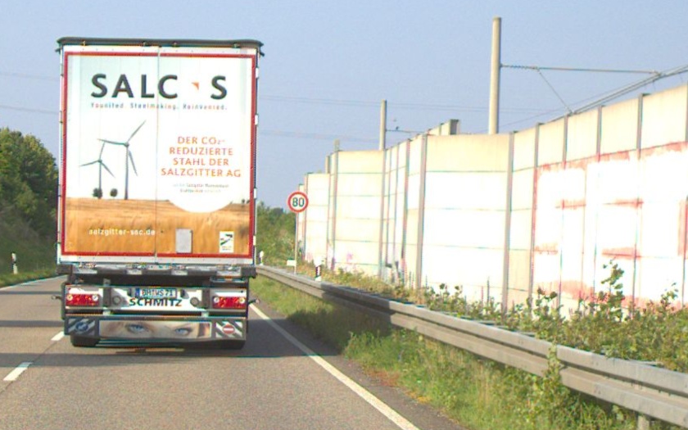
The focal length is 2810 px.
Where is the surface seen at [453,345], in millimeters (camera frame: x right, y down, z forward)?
(1307, 1554, 33816)

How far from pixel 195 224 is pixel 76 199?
5.16 ft

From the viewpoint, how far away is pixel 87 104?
115 ft

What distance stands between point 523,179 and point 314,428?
170 feet

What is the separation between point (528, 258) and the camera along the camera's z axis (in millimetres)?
73540

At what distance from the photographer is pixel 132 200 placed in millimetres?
34915

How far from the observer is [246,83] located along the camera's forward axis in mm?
35000

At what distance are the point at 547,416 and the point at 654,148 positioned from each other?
3268 cm

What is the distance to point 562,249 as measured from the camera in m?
67.3

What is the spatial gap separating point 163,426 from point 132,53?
12.8 metres

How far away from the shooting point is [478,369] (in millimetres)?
28112

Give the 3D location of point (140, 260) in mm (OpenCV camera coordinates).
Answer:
(-2534, 557, 34841)

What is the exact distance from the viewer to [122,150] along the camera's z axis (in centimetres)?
3491

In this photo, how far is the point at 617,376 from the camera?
782 inches

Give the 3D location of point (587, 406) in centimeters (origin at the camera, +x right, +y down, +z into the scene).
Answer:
(185, 145, 2148)

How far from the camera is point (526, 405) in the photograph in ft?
79.4
